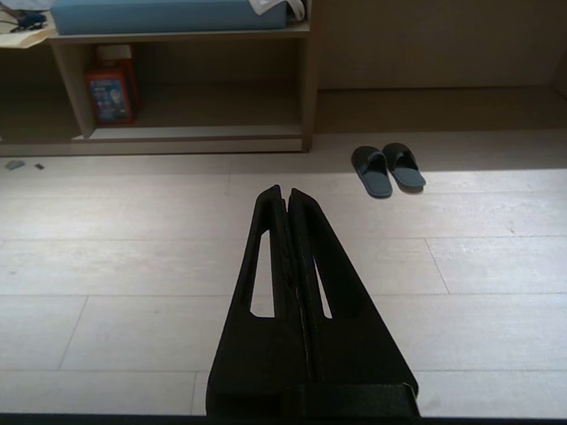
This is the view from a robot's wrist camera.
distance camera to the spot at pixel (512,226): 115 cm
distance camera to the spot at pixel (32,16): 121 cm
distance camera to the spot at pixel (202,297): 93 cm
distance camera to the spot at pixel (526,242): 110 cm
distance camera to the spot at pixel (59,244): 104 cm
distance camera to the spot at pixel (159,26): 113 cm
